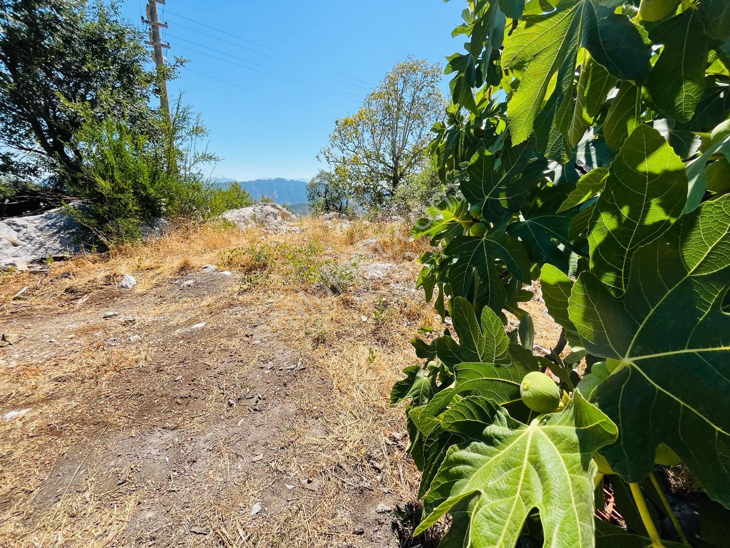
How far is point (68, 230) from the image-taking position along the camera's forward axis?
4.88m

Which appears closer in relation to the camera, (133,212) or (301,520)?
(301,520)

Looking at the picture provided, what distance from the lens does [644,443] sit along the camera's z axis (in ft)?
1.23

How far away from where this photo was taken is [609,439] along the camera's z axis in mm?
332

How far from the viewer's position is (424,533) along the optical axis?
4.13 feet

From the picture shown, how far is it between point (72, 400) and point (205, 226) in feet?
13.8

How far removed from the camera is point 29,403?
212cm

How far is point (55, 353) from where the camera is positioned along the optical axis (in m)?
2.64

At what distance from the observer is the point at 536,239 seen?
0.73m

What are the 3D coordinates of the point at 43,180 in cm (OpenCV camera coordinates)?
(-711, -207, 665)

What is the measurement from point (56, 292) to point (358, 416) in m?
4.27

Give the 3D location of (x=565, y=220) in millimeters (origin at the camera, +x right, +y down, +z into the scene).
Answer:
(462, -123, 692)

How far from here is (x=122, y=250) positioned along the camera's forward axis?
474cm

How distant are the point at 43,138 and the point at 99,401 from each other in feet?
24.4

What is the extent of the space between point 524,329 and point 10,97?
968 cm

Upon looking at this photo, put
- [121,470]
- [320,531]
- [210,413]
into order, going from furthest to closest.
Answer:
[210,413]
[121,470]
[320,531]

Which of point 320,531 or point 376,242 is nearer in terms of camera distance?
point 320,531

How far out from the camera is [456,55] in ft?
3.29

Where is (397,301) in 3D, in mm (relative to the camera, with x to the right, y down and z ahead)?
(356, 305, 3328)

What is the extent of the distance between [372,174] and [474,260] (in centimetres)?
1437

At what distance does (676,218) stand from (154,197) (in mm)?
6672

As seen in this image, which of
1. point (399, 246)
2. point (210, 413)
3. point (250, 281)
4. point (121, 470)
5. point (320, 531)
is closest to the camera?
point (320, 531)

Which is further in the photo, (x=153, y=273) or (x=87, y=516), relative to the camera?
(x=153, y=273)
